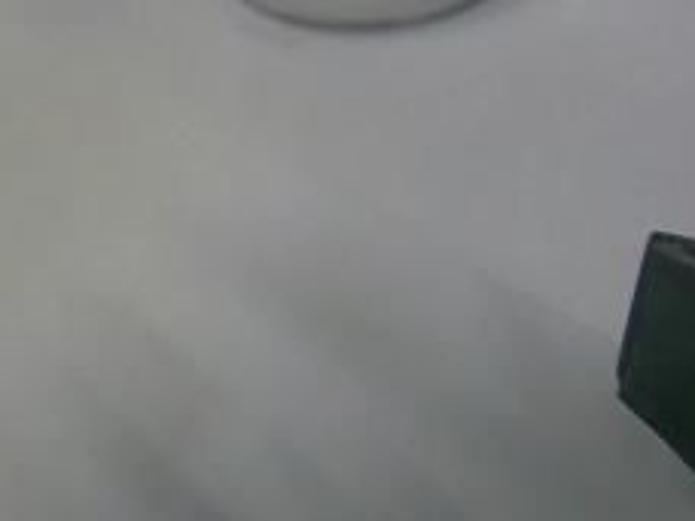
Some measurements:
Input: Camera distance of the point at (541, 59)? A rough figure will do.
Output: About 21 cm.
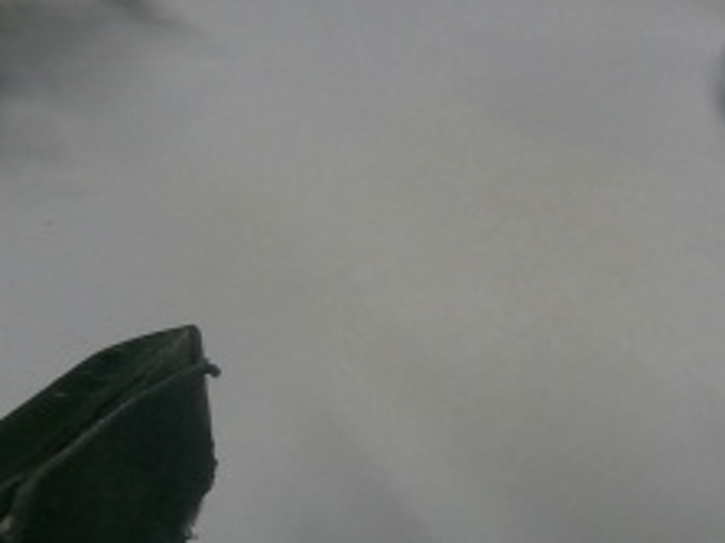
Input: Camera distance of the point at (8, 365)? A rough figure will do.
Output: About 21 cm.
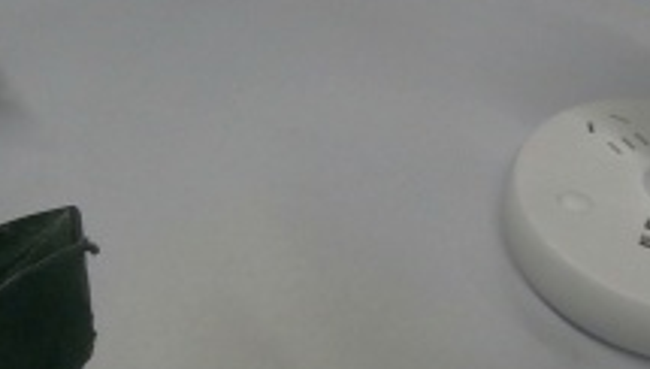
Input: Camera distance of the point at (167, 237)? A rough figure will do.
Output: About 27 cm.
